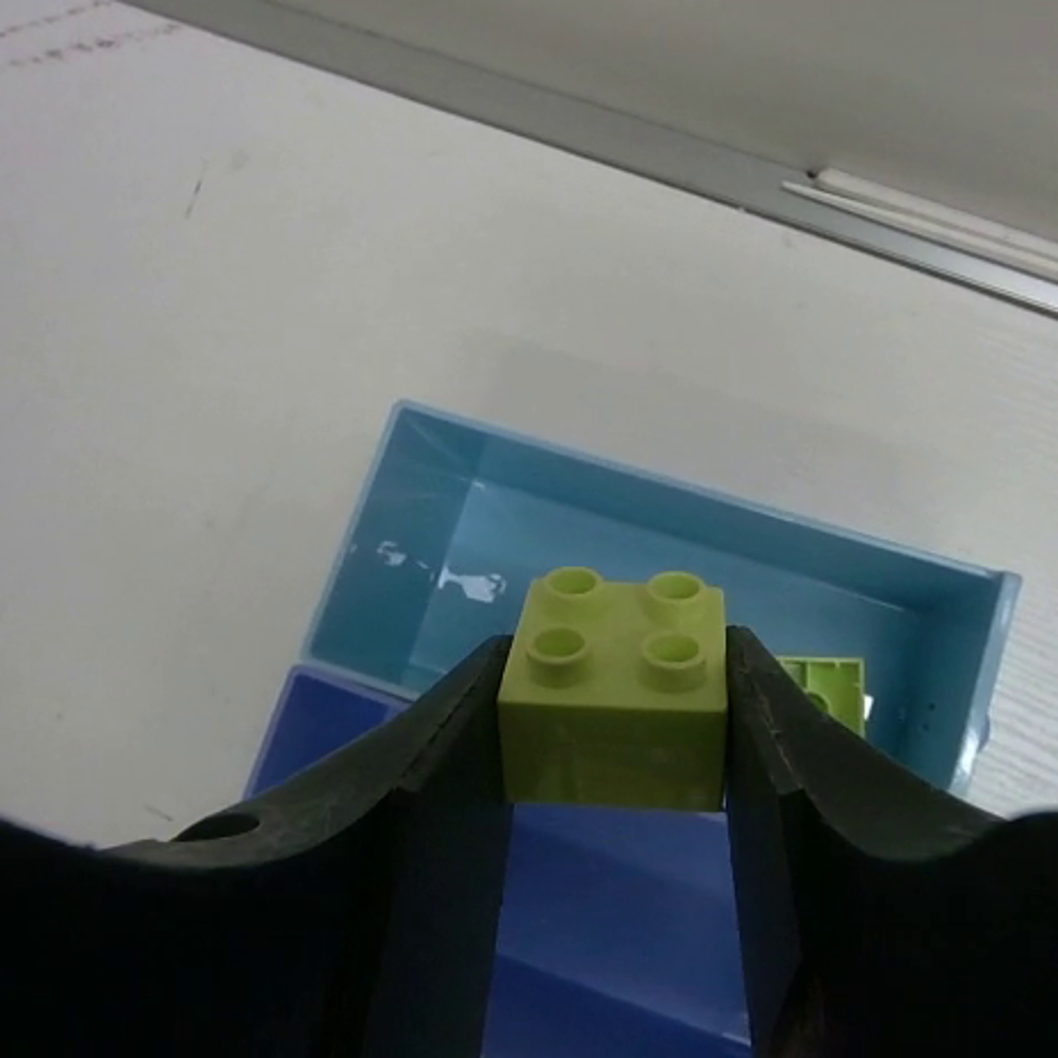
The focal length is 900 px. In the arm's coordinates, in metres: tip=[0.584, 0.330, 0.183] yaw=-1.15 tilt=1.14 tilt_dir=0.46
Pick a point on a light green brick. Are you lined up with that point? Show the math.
Light green brick: at (610, 699)
Spot straight below the gripper: (621, 652)
Gap right in the image ≈ 0.001 m
Gap up in the image ≈ -0.009 m
Image right, in the arm's axes = (cos(yaw), sin(yaw)) = (cos(-1.15), sin(-1.15)) = (0.408, -0.913)
Image up, in the arm's axes = (-sin(yaw), cos(yaw)) = (0.913, 0.408)
Move = gap right × image right + gap up × image up = 0.001 × (0.408, -0.913) + (-0.009) × (0.913, 0.408) = (-0.008, -0.005) m
Goal = tip + move = (0.584, 0.330) + (-0.008, -0.005) = (0.576, 0.325) m
Length of the move = √((-0.008)² + (-0.005)²) = 0.009 m
Lined up (within 0.02 m)? 0.009 < 0.02, so yes
